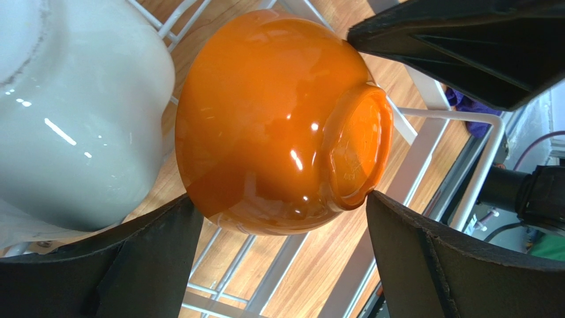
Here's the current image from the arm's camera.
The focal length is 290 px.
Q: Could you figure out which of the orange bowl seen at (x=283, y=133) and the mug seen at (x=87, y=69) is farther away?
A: the orange bowl
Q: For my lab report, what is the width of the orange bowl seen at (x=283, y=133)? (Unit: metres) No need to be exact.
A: 0.09 metres
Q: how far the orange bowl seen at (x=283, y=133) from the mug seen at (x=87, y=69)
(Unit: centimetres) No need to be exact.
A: 6 centimetres
